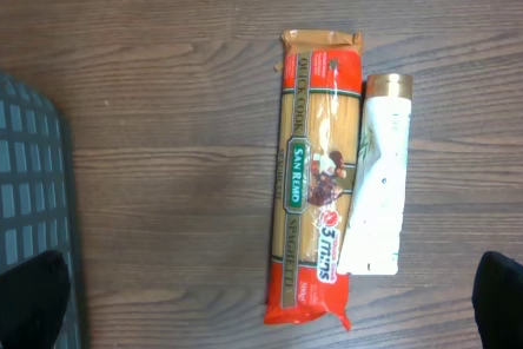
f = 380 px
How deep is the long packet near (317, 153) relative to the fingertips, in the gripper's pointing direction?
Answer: 28.2 cm
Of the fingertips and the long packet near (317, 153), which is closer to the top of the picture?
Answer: The long packet near (317, 153)
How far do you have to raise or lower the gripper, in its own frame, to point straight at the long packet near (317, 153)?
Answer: 11.9 cm down
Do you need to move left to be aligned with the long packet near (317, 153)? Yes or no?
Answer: No
